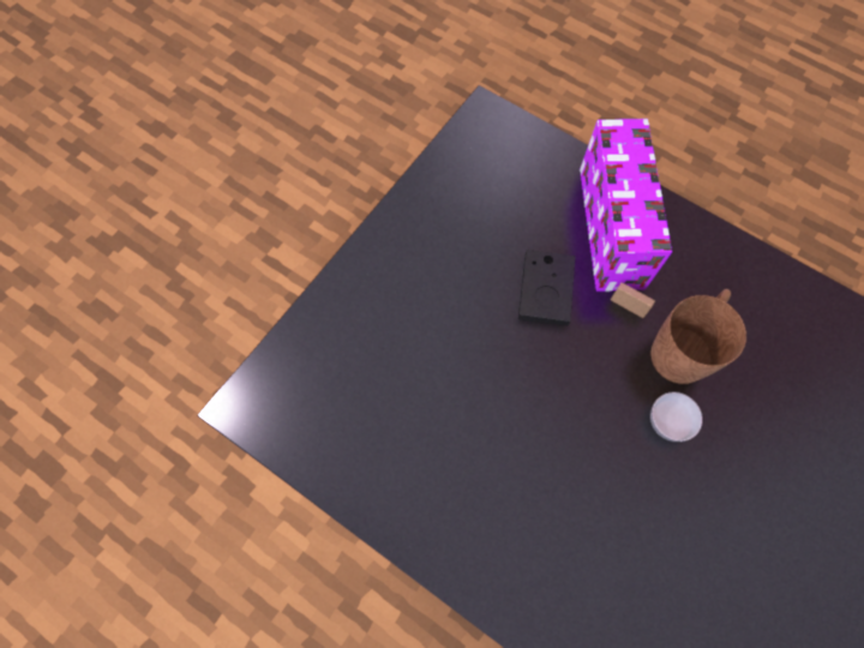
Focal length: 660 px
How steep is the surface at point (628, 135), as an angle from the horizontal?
0°.

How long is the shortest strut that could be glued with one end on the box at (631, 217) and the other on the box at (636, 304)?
0.2 in.

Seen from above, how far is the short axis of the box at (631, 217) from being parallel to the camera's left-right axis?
2°.

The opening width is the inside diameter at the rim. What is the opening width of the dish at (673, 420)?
2.5 in.

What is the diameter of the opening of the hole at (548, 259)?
0.6 in.

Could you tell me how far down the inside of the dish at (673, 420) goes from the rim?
0.8 in.

